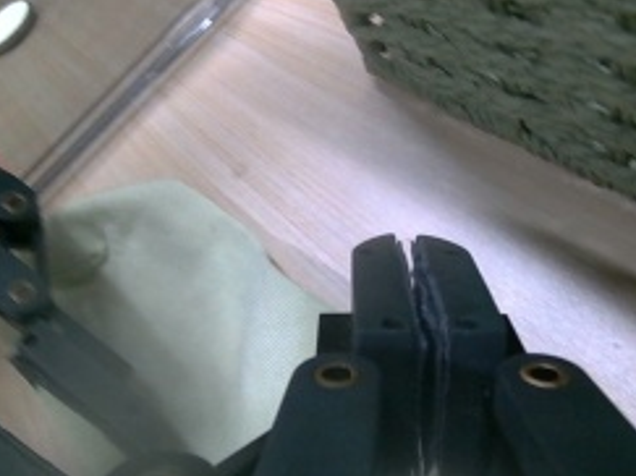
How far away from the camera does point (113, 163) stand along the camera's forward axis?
0.726ft

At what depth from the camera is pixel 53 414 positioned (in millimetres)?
173

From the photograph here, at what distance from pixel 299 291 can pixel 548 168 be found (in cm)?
7.0

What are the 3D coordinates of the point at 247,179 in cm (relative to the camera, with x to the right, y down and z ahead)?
(-2.2, -1.9, 18.4)

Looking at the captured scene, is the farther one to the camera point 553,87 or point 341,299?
point 341,299

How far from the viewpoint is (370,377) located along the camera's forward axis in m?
0.067

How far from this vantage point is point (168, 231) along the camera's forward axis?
7.11 inches

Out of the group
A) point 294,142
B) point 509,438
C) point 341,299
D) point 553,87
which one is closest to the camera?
point 509,438

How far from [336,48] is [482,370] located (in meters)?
0.148

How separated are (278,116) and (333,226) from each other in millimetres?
53

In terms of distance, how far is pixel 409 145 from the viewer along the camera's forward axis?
161 mm

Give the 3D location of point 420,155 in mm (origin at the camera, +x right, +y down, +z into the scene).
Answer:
(29, -23, 158)

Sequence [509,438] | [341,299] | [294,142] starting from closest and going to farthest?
[509,438]
[341,299]
[294,142]

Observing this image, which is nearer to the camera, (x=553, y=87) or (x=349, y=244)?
(x=553, y=87)

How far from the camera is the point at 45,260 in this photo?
141 millimetres

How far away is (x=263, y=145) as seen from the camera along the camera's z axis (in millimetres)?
189

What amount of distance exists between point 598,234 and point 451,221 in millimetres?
35

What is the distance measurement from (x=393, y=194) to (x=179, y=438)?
0.270 feet

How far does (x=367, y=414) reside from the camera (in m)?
0.061

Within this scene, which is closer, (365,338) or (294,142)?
(365,338)

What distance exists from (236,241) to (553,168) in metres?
0.090

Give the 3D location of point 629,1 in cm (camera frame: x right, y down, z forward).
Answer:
(4.8, -3.7, 8.5)

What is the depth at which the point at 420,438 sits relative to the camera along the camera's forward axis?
80mm
